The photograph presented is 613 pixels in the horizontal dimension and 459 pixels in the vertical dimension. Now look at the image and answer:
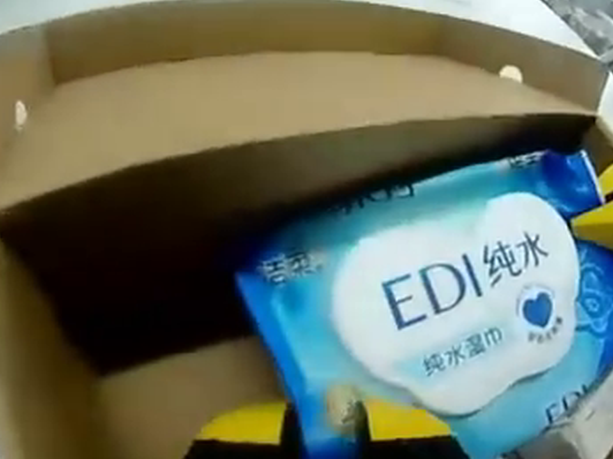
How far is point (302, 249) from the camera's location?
0.124 meters

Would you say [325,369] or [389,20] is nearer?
[325,369]

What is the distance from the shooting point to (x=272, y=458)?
7.7 cm

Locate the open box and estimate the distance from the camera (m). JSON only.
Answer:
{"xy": [32, 346], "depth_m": 0.071}

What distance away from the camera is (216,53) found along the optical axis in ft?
0.685

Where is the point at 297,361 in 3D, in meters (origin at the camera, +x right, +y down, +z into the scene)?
(-0.003, 0.040, 0.110)

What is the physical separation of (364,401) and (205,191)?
7.6 centimetres

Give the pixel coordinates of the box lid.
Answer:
(276, 97)

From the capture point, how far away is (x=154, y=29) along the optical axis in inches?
7.18

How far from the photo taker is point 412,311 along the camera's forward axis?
4.68 inches

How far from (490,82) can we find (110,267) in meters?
0.218

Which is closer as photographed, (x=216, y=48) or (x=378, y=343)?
(x=378, y=343)

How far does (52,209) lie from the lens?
7.4 cm

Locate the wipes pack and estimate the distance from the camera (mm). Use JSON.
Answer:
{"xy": [454, 302], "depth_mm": 122}

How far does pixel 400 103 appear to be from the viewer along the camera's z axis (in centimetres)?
12.4

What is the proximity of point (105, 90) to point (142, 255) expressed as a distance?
9.4 centimetres

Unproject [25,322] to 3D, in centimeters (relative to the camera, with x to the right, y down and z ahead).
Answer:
(-7.1, 2.2, 7.2)

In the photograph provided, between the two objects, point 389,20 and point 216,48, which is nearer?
point 216,48

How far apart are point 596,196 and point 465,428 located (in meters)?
0.122

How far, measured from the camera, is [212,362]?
142 millimetres
